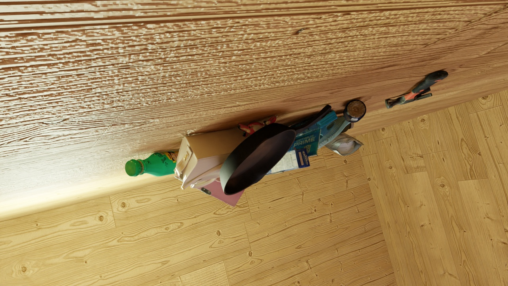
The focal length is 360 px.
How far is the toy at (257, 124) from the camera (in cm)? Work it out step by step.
Endpoints: (238, 128), (276, 118)
Real size ~ 9.7 cm
Size in the image = sqrt((276 - 238)**2 + (128 - 118)**2) = 39 px
Distance = focal length * real size / size in the image = 360 * 9.7 / 39 = 89.5 cm
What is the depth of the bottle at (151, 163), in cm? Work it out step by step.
Endpoints: (124, 167), (176, 162)
Real size ~ 14.5 cm
Size in the image = sqrt((176 - 124)**2 + (167 - 162)**2) = 52 px
Distance = focal length * real size / size in the image = 360 * 14.5 / 52 = 100.4 cm
